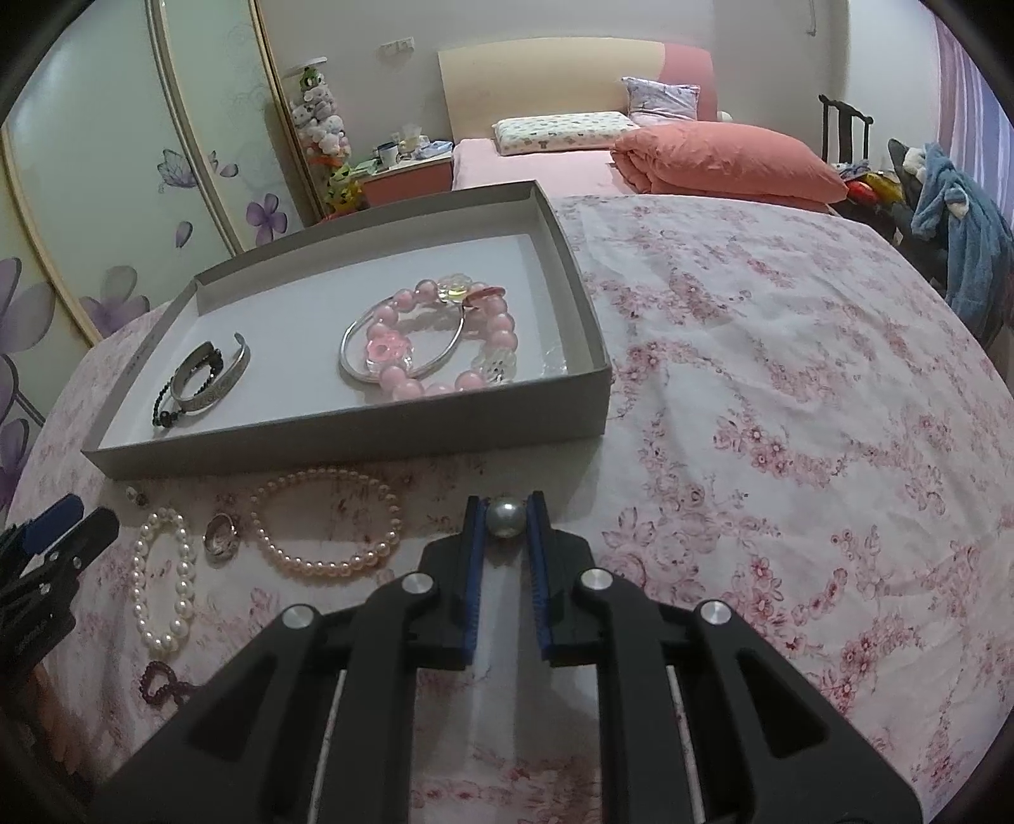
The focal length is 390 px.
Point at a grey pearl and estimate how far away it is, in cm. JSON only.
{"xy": [506, 518], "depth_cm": 11.8}
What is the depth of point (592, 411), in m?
0.13
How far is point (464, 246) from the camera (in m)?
0.25
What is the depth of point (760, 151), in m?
0.74
